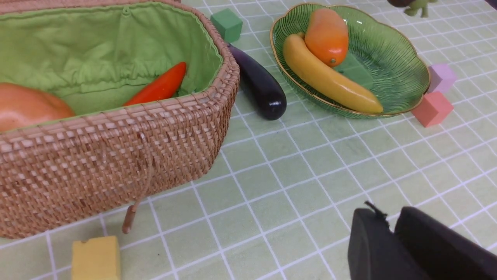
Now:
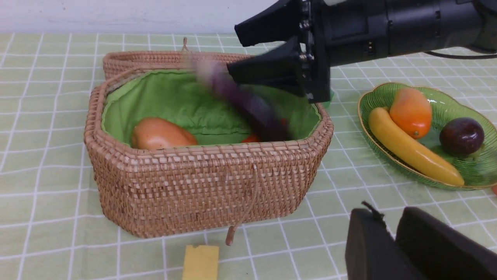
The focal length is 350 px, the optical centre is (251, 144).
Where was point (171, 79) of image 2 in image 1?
[15, 26]
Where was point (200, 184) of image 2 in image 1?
[72, 168]
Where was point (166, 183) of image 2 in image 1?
[21, 176]
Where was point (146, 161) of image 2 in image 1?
out of view
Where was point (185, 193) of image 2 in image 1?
[54, 181]
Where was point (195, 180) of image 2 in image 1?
[64, 165]
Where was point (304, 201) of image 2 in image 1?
[219, 157]
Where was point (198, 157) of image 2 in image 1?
[59, 135]
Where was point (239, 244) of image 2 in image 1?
[145, 222]
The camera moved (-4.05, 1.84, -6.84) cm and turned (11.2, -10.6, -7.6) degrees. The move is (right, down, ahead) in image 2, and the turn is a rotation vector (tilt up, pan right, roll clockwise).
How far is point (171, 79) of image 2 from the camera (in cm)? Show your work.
In image 1: (15, 26)
Lens distortion: small
Corrected for the turn = (15, 26) rotated by (-11.2, 10.6, 7.6) degrees = (119, 84)
Shift in x = 119 - 171 = -52 px
Pixels from centre = 119 - 251 = -132 px
Depth = (focal length · move right - pixels from centre · move ahead) / shift = (350 · (-4.05) - (-132) · (-6.84)) / (-52) = (-1417.5 - 902.88) / (-52) = -2320.38 / (-52) = 44.6 cm
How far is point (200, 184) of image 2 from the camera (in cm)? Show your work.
In image 1: (72, 168)
Lens distortion: small
Corrected for the turn = (72, 168) rotated by (-11.2, 10.6, 7.6) degrees = (138, 215)
Shift in x = 138 - 200 = -62 px
Pixels from centre = 138 - 251 = -113 px
Depth = (focal length · move right - pixels from centre · move ahead) / shift = (350 · (-4.05) - (-113) · (-6.84)) / (-62) = (-1417.5 - 772.92) / (-62) = -2190.42 / (-62) = 35.3 cm
